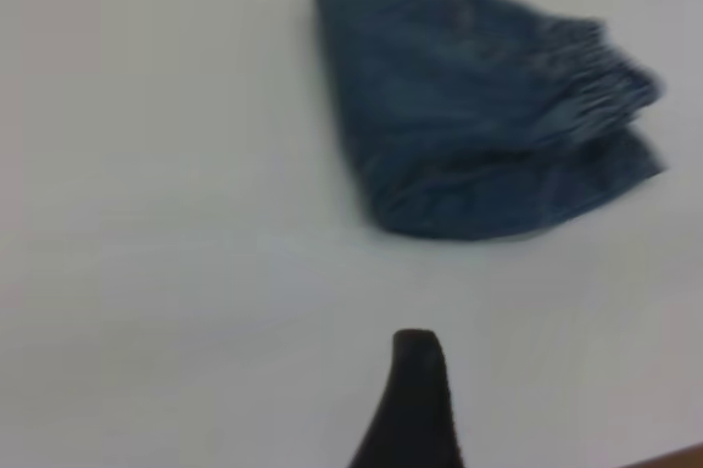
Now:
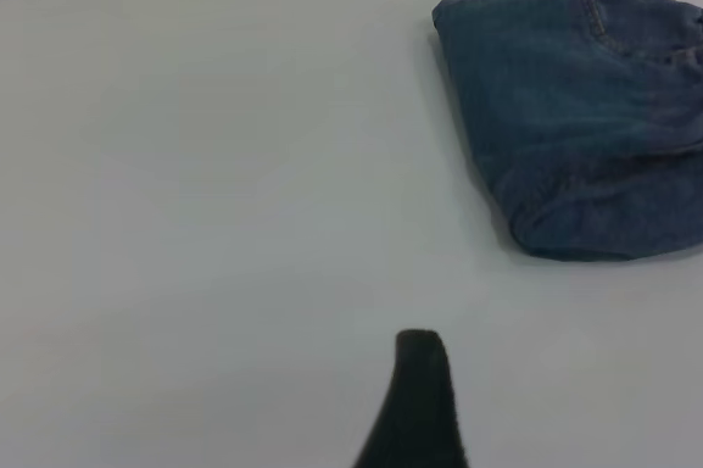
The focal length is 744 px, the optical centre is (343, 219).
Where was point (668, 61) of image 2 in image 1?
[521, 65]
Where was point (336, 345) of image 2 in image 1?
[206, 309]
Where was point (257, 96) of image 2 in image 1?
[141, 61]
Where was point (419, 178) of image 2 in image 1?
[294, 155]
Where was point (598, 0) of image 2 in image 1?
[467, 1]
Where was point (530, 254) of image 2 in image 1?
[388, 232]
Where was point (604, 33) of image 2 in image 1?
[470, 33]
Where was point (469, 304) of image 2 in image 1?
[331, 275]
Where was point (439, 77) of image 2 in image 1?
[319, 58]
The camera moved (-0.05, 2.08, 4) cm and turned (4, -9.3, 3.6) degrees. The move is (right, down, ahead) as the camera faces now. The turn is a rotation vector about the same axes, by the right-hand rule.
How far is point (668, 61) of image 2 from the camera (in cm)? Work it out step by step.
Match in image 1: (521, 65)
Lens distortion: small
Corrected for the turn = (521, 65) rotated by (-4, 9.3, -3.6) degrees = (643, 97)
Disparity in y = 97 - 61 = 36 px
Pixels from centre = 97 - 219 = -122 px
Depth = (focal length × move down - pixels from centre × move ahead) / disparity = (744 × 2.08 - (-122) × 4) / 36 = (1547.52 - (-488)) / 36 = 2035.52 / 36 = 56.5 cm
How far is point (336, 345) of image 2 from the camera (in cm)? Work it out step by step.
Match in image 1: (206, 309)
Lens distortion: small
Corrected for the turn = (206, 309) rotated by (-4, 9.3, -3.6) degrees = (335, 365)
Disparity in y = 365 - 345 = 20 px
Pixels from centre = 365 - 219 = 146 px
Depth = (focal length × move down - pixels from centre × move ahead) / disparity = (744 × 2.08 - 146 × 4) / 20 = (1547.52 - 584) / 20 = 963.52 / 20 = 48.2 cm
